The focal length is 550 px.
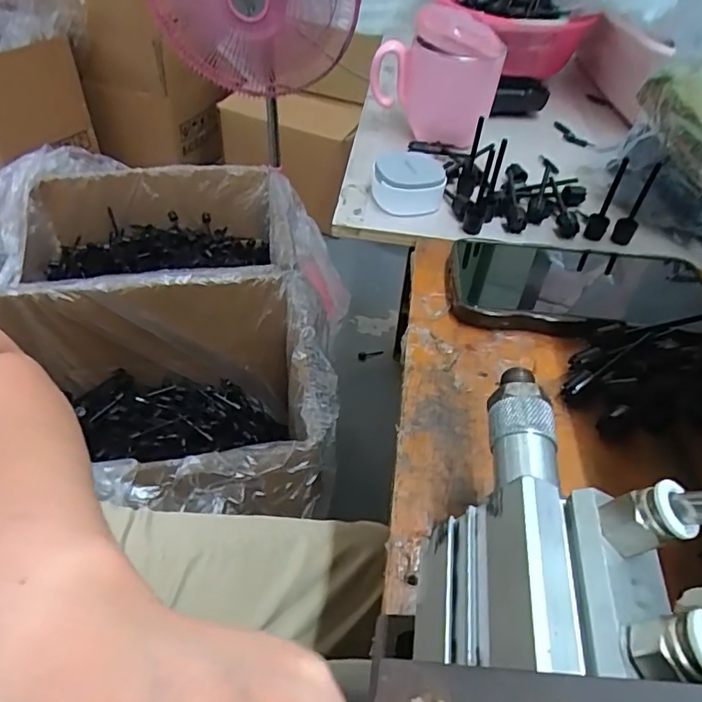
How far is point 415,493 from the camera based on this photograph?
10.02 inches

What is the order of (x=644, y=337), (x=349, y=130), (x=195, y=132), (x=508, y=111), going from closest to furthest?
(x=644, y=337), (x=508, y=111), (x=349, y=130), (x=195, y=132)

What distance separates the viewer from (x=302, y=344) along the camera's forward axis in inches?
26.83

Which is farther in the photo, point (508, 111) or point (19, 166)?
point (19, 166)

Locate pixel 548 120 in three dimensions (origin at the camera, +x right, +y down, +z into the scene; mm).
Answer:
(202, -237, 561)

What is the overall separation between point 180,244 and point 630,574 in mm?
941

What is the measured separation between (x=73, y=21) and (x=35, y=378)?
1594mm

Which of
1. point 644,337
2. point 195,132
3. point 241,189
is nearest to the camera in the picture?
point 644,337

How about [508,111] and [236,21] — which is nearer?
[508,111]

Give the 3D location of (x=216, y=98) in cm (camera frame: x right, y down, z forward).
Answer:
(-36.5, -68.5, 148.5)

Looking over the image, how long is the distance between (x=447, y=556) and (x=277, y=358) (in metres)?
0.70

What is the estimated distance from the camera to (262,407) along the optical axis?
0.91 meters

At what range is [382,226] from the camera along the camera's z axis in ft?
1.35

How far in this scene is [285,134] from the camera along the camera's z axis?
1468 mm

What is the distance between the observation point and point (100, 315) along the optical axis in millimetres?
759

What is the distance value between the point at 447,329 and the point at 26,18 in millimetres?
1721

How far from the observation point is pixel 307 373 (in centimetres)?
64.9

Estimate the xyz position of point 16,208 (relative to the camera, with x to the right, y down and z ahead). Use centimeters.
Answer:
(-48.1, -20.5, 78.5)

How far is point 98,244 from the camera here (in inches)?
40.80

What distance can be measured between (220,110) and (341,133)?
0.35 m

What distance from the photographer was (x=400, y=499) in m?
0.25

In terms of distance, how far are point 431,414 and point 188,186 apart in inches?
33.21

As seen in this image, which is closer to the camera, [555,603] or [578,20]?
[555,603]
